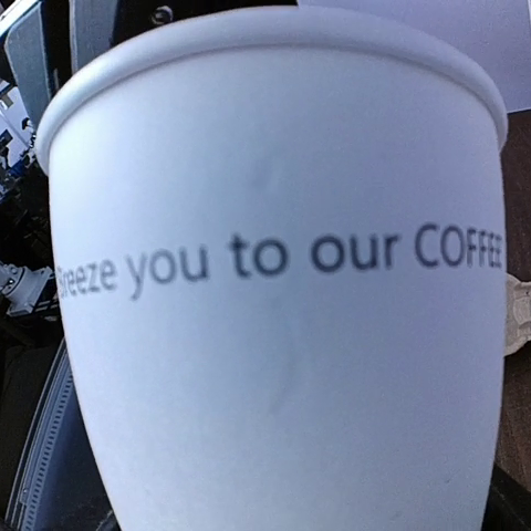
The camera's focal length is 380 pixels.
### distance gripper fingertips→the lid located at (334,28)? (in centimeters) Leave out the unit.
10

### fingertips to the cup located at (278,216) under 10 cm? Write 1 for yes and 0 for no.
1

